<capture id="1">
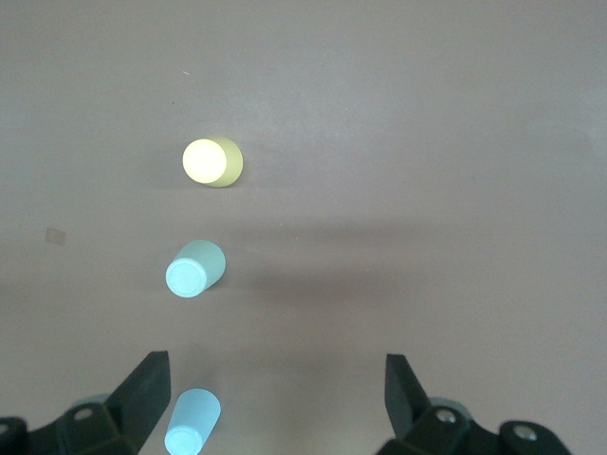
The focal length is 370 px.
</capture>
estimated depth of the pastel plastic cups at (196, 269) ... 0.49m
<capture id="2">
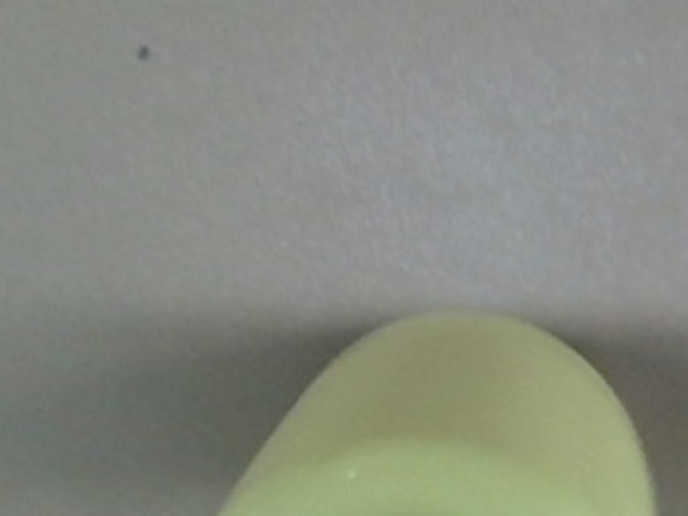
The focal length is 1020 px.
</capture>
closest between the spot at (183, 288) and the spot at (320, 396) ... The spot at (320, 396)
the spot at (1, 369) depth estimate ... 0.20m
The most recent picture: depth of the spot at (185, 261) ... 0.20m
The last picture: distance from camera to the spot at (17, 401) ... 0.20m
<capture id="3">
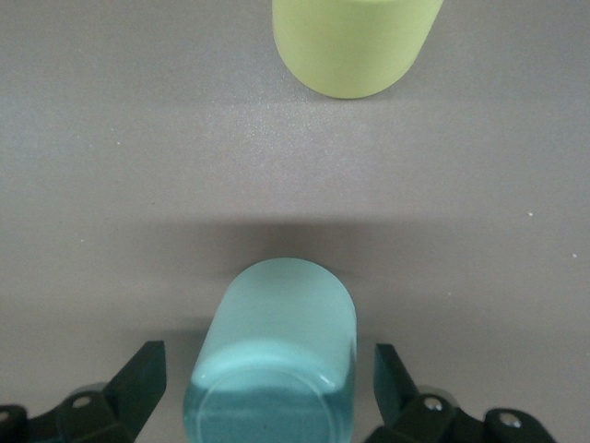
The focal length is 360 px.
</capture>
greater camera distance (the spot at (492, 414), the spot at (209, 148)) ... The spot at (209, 148)
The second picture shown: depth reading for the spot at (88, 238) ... 0.20m
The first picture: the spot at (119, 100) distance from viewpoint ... 0.54m
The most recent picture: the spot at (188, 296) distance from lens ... 0.19m
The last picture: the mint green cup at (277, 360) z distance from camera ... 0.11m
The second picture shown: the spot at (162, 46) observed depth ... 0.20m
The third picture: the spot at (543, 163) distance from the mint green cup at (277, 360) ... 0.16m
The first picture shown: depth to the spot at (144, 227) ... 0.57m
